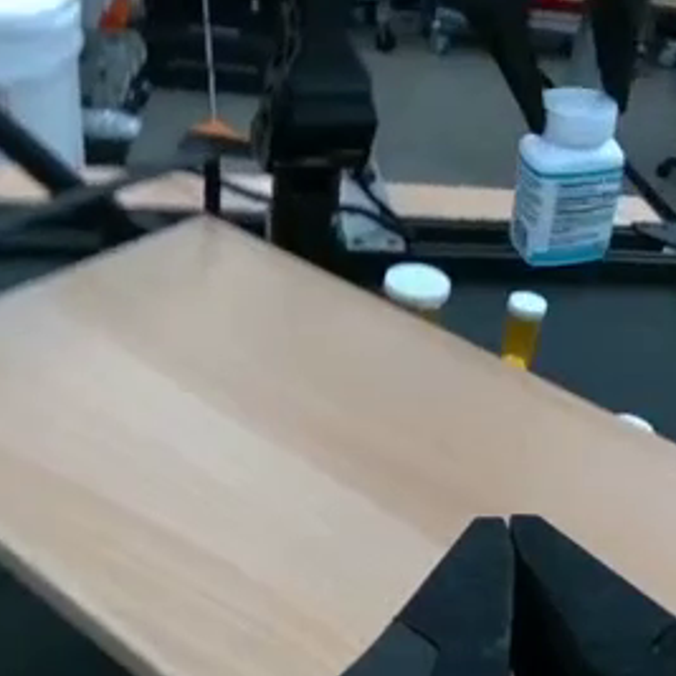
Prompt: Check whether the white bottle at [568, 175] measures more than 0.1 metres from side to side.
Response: no

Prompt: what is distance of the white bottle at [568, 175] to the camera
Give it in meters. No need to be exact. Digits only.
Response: 0.40

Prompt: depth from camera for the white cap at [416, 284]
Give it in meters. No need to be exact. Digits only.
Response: 0.56

